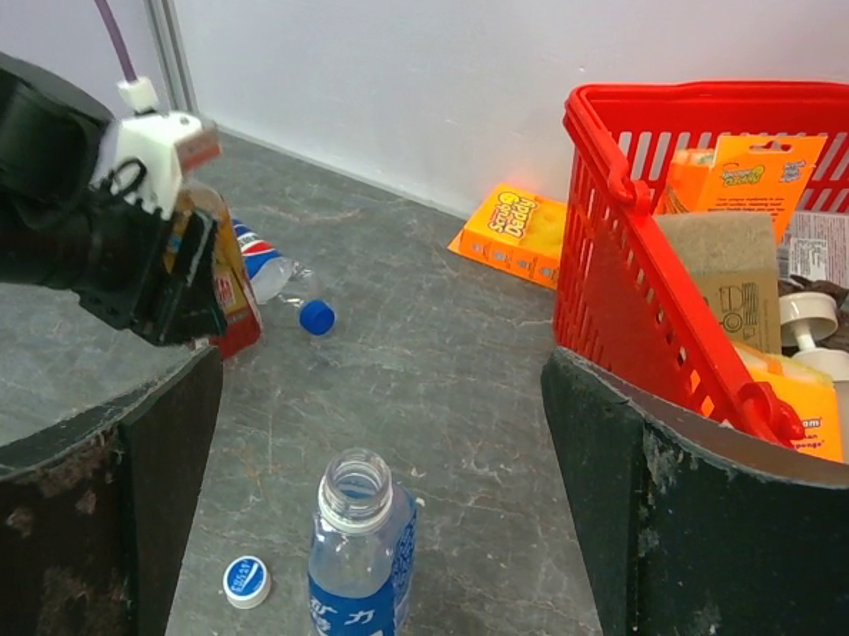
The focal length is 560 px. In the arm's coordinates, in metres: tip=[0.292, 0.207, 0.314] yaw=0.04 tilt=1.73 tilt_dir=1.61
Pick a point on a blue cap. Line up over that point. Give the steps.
Blue cap: at (316, 315)
Where the gripper would land: (382, 575)
Error right in the picture: about -0.061 m
Error up in the picture: about 0.274 m
Picture right, in the arm's axes = (cos(yaw), sin(yaw)) = (cos(0.04), sin(0.04)) = (0.999, 0.040)
Picture up, in the arm's axes = (-sin(yaw), cos(yaw)) = (-0.040, 0.999)
Move = error right * picture right + error up * picture up = -0.061 * (0.999, 0.040) + 0.274 * (-0.040, 0.999) = (-0.072, 0.271) m
Target = tip + move = (0.292, 0.207) + (-0.072, 0.271) = (0.220, 0.478) m
Distance to move = sqrt((-0.072)^2 + 0.271^2) = 0.280 m
Lined up before moving (within 0.02 m)? 0.280 >= 0.02, so no
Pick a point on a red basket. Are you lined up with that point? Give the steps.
Red basket: at (635, 315)
Where the gripper would land: (382, 575)
Error right in the picture: about 0.155 m
Error up in the picture: about 0.147 m
Picture right, in the arm's axes = (cos(yaw), sin(yaw)) = (cos(0.04), sin(0.04)) = (0.999, 0.040)
Picture up, in the arm's axes = (-sin(yaw), cos(yaw)) = (-0.040, 0.999)
Move = error right * picture right + error up * picture up = 0.155 * (0.999, 0.040) + 0.147 * (-0.040, 0.999) = (0.149, 0.153) m
Target = tip + move = (0.292, 0.207) + (0.149, 0.153) = (0.441, 0.360) m
Distance to move = sqrt(0.149^2 + 0.153^2) = 0.214 m
Lined up (within 0.02 m)? 0.214 >= 0.02, so no
